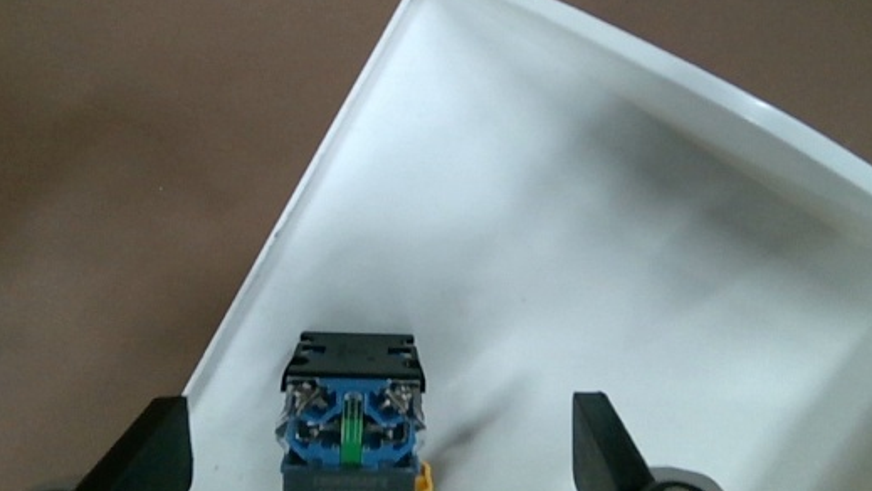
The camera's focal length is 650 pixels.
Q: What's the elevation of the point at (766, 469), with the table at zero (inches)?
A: 8.2in.
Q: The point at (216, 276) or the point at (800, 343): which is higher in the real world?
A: The point at (800, 343).
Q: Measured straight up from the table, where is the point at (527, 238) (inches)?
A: 8.0in.
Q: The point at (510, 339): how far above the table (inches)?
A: 8.1in.
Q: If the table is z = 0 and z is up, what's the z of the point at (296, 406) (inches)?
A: 9.1in.
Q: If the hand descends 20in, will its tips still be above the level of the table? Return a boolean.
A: False.
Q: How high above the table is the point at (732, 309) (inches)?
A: 8.0in.
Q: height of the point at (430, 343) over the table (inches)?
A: 8.1in.
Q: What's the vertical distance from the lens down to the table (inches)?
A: 15.3in.
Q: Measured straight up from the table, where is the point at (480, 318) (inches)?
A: 8.0in.
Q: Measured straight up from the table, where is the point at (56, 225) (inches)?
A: 0.0in.
